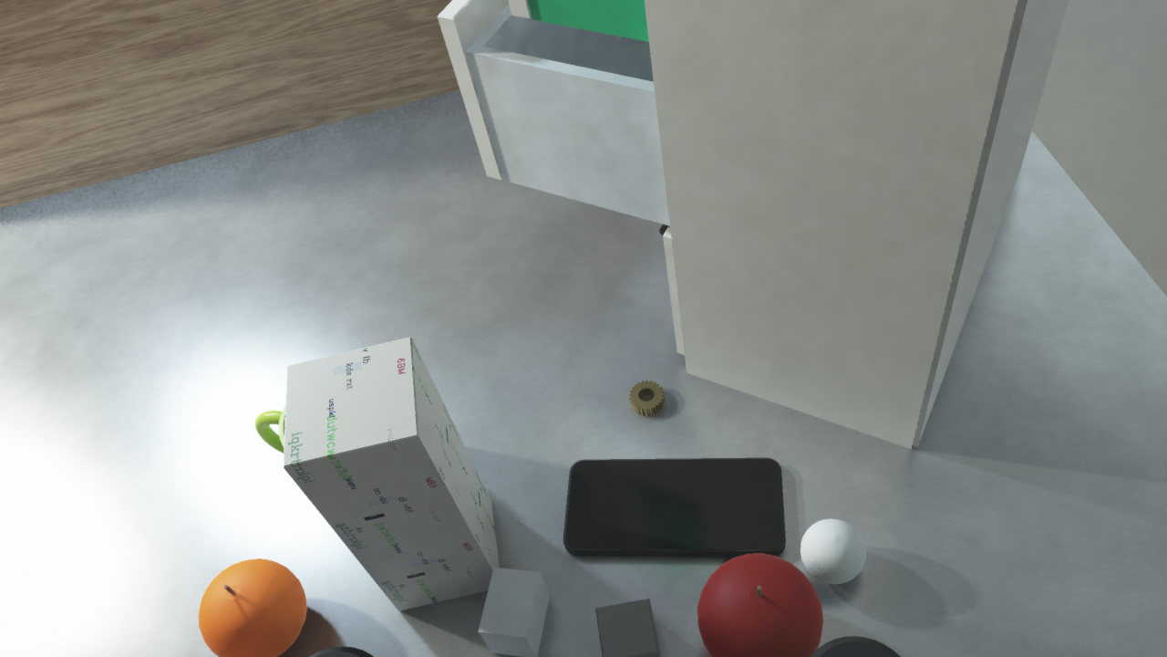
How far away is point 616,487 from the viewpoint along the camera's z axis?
2.139 ft

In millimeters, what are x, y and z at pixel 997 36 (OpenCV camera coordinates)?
(171, -121, 388)

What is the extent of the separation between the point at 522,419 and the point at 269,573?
8.21 inches

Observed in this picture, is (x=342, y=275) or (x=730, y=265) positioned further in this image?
(x=342, y=275)

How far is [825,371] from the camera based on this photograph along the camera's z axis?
62.5 centimetres

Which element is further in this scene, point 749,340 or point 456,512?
point 749,340

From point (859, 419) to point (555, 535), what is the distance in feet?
0.73

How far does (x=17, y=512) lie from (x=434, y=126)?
0.50m

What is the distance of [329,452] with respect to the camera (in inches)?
18.84

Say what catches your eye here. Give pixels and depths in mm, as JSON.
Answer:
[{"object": "gear", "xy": [645, 391], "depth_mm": 701}, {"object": "box", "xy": [390, 472], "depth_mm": 498}]

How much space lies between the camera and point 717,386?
0.70 meters

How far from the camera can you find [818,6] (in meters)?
0.42

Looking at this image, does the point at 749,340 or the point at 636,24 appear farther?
the point at 749,340

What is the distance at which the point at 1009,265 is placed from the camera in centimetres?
72.7

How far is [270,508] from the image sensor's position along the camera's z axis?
69.4 cm

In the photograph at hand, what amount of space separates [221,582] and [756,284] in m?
0.39

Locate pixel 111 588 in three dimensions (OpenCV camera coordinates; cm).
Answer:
(-33.8, 18.6, 67.3)

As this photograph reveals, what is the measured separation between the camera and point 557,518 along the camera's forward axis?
0.65 m
